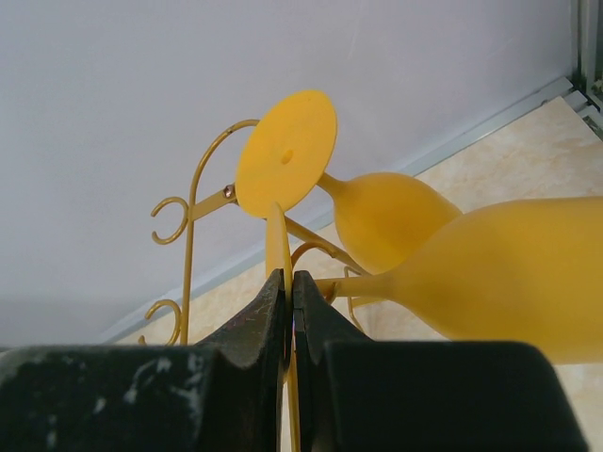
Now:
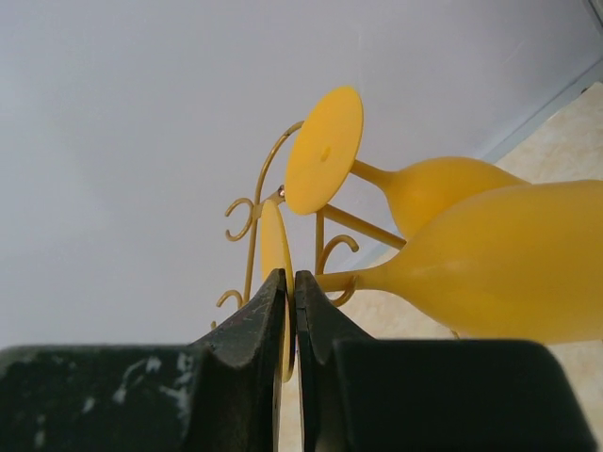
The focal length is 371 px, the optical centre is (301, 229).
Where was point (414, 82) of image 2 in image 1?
[405, 54]
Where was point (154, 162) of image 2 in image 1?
[92, 78]
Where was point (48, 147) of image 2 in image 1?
out of view
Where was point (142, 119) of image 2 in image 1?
[85, 17]
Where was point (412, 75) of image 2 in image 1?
[405, 46]
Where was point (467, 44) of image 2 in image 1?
[465, 27]
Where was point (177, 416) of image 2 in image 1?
on the gripper
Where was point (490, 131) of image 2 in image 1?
[456, 121]
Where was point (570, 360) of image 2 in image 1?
hidden
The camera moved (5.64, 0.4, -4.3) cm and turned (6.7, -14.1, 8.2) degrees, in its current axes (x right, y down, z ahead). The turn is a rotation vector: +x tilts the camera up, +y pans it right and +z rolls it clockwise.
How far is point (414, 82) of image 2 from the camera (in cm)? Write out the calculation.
In image 1: (405, 54)
Lens distortion: small
Corrected for the turn = (405, 54) rotated by (-6.7, 14.1, -8.2) degrees = (479, 71)
Shift in x = 479 - 414 = 65 px
Pixels from centre = 479 - 301 = 178 px
Depth = (focal length * move right - pixels from centre * move ahead) / shift = (371 * 5.64 - 178 * (-4.3)) / 65 = (2092.44 - (-765.4)) / 65 = 2857.84 / 65 = 44.0 cm
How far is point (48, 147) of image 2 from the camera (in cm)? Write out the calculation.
In image 1: out of view, so can't triangulate
Estimated depth ~ 42.8 cm
